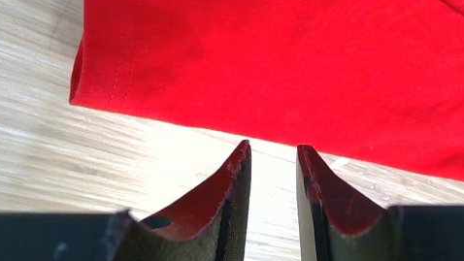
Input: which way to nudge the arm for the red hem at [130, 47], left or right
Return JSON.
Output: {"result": "left"}
